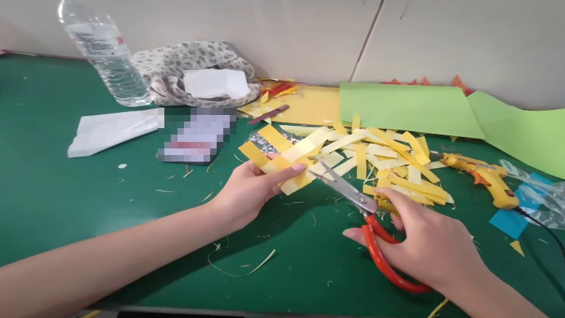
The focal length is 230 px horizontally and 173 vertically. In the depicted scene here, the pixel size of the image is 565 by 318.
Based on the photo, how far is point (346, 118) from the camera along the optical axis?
0.456 metres

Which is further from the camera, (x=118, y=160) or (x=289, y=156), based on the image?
(x=118, y=160)

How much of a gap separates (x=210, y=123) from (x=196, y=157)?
0.106m

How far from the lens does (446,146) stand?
0.423 metres

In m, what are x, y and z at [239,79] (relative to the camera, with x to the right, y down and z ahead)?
(-0.093, -0.228, 0.489)

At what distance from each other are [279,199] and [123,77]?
1.272 feet

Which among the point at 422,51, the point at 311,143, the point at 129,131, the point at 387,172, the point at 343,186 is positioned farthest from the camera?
the point at 422,51

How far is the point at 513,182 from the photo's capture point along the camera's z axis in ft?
1.192

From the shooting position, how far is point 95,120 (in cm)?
41.9

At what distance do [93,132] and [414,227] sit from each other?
1.617ft

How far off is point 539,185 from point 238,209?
0.511 m

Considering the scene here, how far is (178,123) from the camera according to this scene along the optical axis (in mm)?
440

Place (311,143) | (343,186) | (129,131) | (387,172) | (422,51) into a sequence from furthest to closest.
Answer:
(422,51) > (129,131) > (387,172) > (311,143) > (343,186)

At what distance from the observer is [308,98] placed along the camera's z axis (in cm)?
52.0

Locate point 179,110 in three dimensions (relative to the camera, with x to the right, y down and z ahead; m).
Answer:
(-0.192, -0.120, 0.438)

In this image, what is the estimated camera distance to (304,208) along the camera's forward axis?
0.999ft

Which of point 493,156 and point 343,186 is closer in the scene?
point 343,186

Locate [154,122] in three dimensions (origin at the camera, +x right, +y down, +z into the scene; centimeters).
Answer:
(-23.3, -8.9, 43.4)

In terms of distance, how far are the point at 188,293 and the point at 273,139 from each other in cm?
21.7

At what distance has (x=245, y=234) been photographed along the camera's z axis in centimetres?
27.8

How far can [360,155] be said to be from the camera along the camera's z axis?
377mm

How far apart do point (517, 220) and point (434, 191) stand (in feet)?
0.414

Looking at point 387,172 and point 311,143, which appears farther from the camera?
point 387,172
